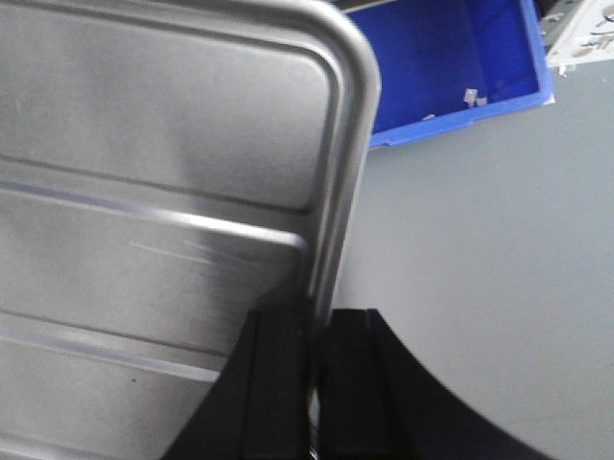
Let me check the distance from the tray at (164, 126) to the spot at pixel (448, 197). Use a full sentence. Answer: Measured point to point, the tray at (164, 126) and the spot at pixel (448, 197) are 0.882 metres apart.
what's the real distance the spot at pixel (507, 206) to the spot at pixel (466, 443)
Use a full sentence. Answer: Going straight from the spot at pixel (507, 206) to the spot at pixel (466, 443) covers 0.947 metres.
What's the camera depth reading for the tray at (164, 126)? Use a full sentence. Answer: From the viewpoint of this photo, the tray at (164, 126) is 0.109 metres away.
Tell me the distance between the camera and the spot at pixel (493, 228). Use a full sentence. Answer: In this image, the depth of the spot at pixel (493, 228) is roughly 0.935 metres.
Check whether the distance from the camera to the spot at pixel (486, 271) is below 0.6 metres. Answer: No
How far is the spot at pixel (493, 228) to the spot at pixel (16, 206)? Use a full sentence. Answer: The spot at pixel (493, 228) and the spot at pixel (16, 206) sit about 0.924 metres from each other.
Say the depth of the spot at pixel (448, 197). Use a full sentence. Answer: Looking through the camera, the spot at pixel (448, 197) is about 0.934 metres away.
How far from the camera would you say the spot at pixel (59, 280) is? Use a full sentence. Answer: Relative to the camera, the spot at pixel (59, 280) sits at a depth of 0.135 metres.
